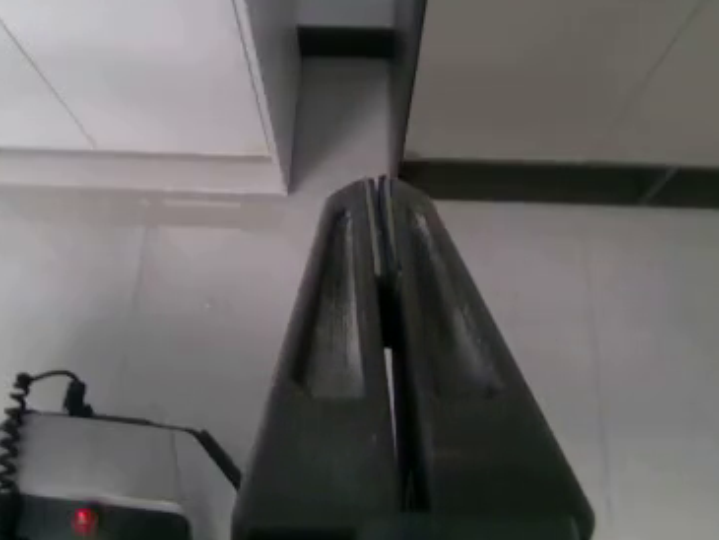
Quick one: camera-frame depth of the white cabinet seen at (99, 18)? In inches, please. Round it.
27
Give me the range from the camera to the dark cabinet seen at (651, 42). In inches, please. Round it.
28
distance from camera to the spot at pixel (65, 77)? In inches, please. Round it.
31
